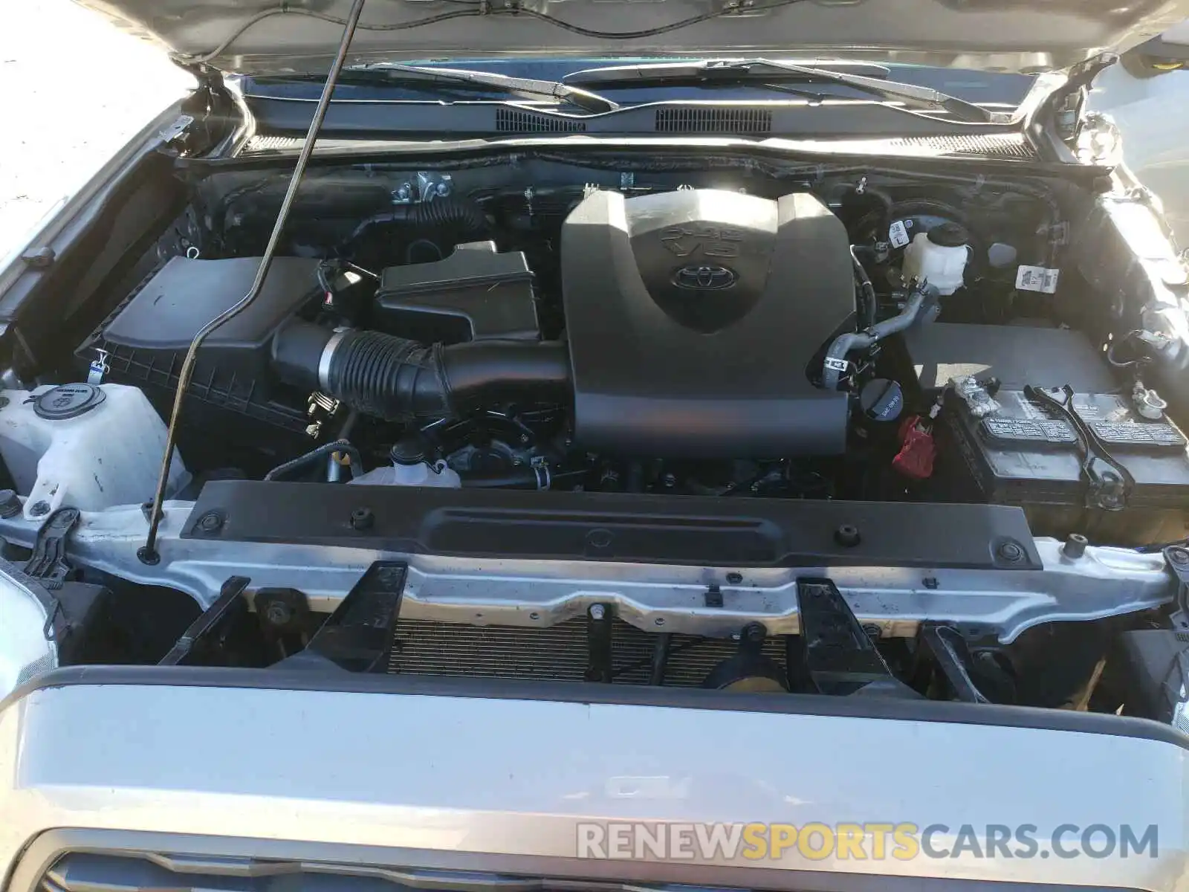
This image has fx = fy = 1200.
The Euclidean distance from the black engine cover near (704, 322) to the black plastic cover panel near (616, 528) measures 0.30 metres.
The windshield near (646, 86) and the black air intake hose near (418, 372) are 0.74 metres apart.
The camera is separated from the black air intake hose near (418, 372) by 1.45 metres.
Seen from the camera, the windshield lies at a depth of 1.92 metres.
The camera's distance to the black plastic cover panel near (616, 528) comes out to 1.30 metres.
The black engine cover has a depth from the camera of 1.45 metres.
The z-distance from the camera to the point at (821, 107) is 1.88 metres.
